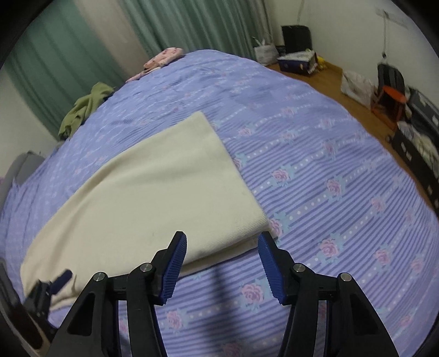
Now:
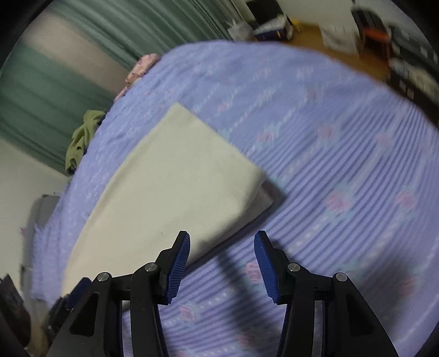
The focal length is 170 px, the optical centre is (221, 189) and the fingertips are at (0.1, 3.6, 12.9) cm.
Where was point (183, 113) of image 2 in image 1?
[204, 123]
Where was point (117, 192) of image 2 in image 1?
[114, 179]
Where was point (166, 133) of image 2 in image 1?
[182, 137]
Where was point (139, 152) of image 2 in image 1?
[147, 146]
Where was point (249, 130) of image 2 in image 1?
[266, 163]
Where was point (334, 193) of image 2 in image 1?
[328, 240]
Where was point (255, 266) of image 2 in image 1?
[252, 287]
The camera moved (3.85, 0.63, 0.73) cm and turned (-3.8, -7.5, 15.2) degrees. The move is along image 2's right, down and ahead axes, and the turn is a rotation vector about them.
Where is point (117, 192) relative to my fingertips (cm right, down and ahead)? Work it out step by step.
Match in image 1: (114, 179)
Lens distortion: significant, but it mostly cancels in the depth
Corrected for the turn = (114, 179) rotated by (3.8, 7.5, -15.2) degrees = (142, 193)
Shift in x = 142 - 117 = 25 px
Pixels from centre = 142 - 221 = -79 px
Depth = (focal length · move right - pixels from centre · move ahead) / shift = (170 · 3.85 - (-79) · 0.73) / 25 = (654.5 - (-57.67)) / 25 = 712.17 / 25 = 28.5 cm
Right of the camera ≈ -20.3 cm
Down from the camera ≈ 0.8 cm
Offset = (right, down, depth) - fingertips = (-20.3, 0.8, 28.5) - (0.1, 3.6, 12.9) = (-20.4, -2.8, 15.6) cm
Between the fingers? no
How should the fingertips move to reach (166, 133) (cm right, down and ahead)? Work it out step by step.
Match in image 1: (182, 137)
Lens distortion: small
Corrected for the turn = (182, 137) rotated by (3.8, 7.5, -15.2) degrees = (191, 135)
Shift in x = 191 - 166 = 25 px
Pixels from centre = 191 - 221 = -30 px
Depth = (focal length · move right - pixels from centre · move ahead) / shift = (170 · 3.85 - (-30) · 0.73) / 25 = (654.5 - (-21.9)) / 25 = 676.4 / 25 = 27.1 cm
Right of the camera ≈ -9.5 cm
Down from the camera ≈ -9.6 cm
Offset = (right, down, depth) - fingertips = (-9.5, -9.6, 27.1) - (0.1, 3.6, 12.9) = (-9.6, -13.2, 14.2) cm
Between the fingers? no
